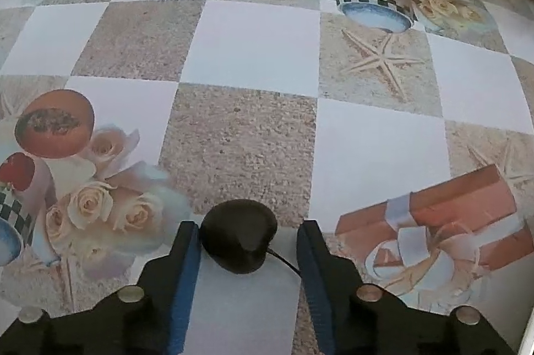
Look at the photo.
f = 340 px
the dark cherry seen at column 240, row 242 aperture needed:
25 millimeters
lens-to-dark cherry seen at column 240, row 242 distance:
110 millimeters
